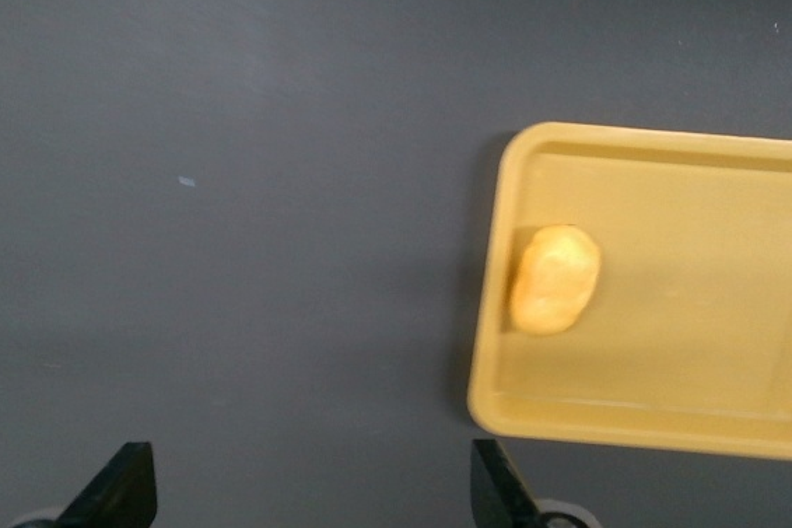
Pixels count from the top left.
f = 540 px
- Determine the lateral and vertical displacement of the end effector required to align it with the yellow-tan potato in the end effector's frame. Use cm.
- 16.7 cm right / 2.8 cm up.
- How far is it, along the gripper's heading, from the fingertips to the yellow-tan potato in cm?
- 25.1 cm.
